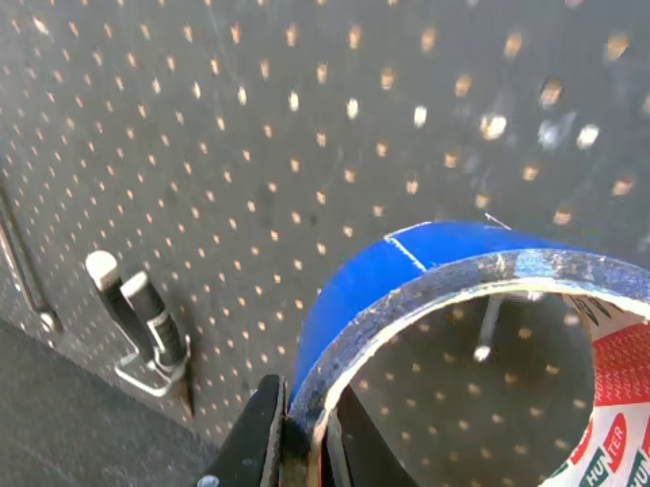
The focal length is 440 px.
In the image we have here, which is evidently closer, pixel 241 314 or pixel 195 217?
pixel 195 217

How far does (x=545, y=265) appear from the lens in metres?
0.077

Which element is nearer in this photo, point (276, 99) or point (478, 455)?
point (276, 99)

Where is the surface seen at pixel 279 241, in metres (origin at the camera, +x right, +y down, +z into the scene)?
(-0.023, -0.001, 0.222)

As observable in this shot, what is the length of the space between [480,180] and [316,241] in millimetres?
79

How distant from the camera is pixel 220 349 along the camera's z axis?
0.294 metres

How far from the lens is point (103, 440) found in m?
0.377

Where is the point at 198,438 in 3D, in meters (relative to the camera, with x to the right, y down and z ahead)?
(-0.109, 0.167, 0.371)

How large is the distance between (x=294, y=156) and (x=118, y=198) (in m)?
0.135

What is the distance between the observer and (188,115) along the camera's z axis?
0.212m

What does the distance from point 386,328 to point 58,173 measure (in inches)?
11.02

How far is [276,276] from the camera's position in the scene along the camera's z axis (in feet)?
0.775

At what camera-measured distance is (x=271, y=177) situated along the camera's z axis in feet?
0.667

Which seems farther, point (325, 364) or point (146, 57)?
point (146, 57)

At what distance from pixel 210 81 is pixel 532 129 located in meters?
0.134

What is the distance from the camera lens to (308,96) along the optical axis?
17.9 centimetres

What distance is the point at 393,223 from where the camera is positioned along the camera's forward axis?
190 mm

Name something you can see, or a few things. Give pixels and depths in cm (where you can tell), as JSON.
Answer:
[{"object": "small metal peg", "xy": [484, 338]}, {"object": "pegboard", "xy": [279, 108], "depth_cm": 18.9}]
